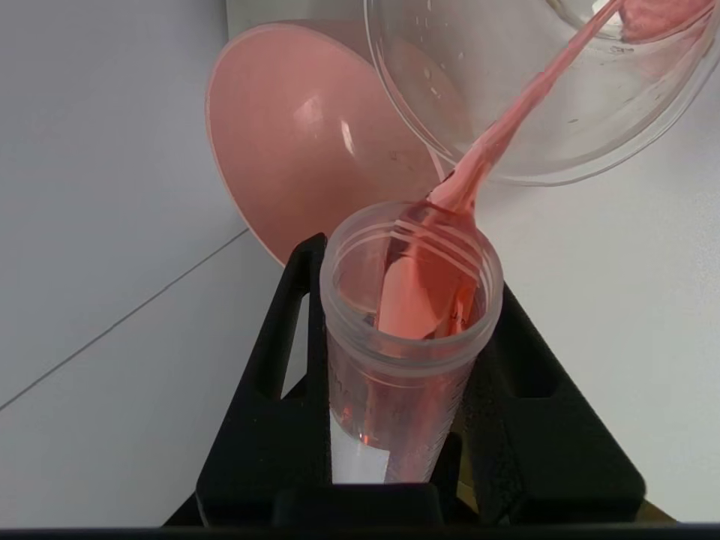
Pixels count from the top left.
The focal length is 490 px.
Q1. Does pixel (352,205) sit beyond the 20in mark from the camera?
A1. No

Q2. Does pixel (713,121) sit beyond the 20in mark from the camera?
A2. No

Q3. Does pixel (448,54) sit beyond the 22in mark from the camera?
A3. No

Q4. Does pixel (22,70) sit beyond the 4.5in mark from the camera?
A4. Yes

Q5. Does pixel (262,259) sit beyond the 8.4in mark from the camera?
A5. Yes

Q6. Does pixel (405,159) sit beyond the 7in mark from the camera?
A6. Yes

